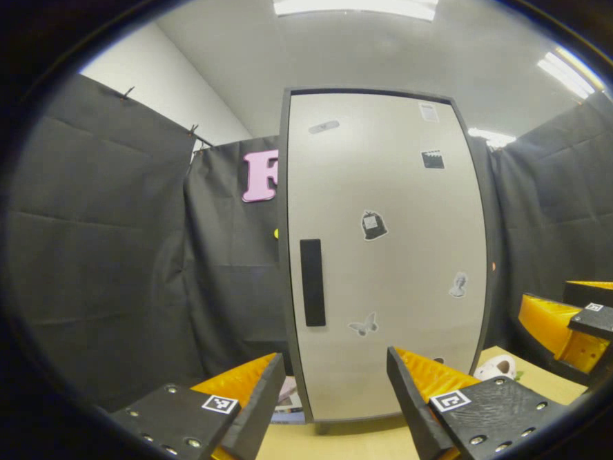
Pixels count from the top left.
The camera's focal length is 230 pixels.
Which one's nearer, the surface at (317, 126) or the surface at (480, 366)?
the surface at (317, 126)

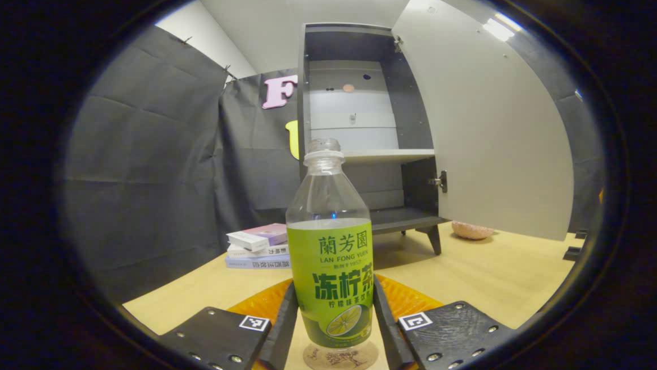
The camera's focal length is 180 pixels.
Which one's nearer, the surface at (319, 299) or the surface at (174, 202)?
the surface at (319, 299)

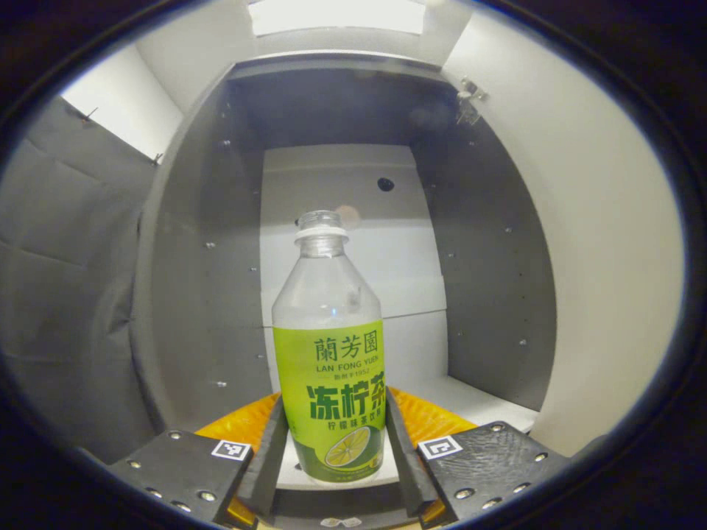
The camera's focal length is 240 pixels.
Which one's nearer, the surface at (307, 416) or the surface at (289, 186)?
the surface at (307, 416)

